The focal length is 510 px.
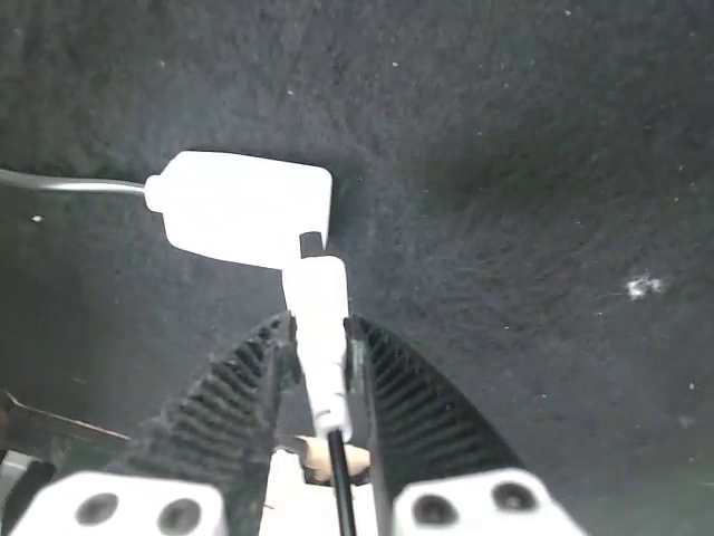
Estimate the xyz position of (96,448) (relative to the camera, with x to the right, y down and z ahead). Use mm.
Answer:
(-138, 102, 276)

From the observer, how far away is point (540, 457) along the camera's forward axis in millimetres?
244

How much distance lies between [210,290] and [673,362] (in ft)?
0.599

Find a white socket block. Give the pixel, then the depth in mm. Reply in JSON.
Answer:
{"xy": [240, 208], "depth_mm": 152}

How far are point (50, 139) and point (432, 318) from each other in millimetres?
145

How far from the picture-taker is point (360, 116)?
14.8cm

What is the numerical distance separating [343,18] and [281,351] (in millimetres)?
86

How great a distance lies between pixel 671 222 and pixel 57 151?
0.650 feet

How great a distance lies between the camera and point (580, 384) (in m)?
0.210

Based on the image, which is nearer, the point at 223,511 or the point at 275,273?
the point at 223,511

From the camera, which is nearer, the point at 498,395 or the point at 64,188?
the point at 64,188

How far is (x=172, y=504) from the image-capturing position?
0.075 m

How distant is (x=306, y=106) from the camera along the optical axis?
0.484ft

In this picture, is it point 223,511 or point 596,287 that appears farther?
point 596,287

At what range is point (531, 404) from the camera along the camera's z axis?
0.725 feet

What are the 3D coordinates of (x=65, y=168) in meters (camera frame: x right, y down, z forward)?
(-0.095, -0.031, 0.169)

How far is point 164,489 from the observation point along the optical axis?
7.7 cm

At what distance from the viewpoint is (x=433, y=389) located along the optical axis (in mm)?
102
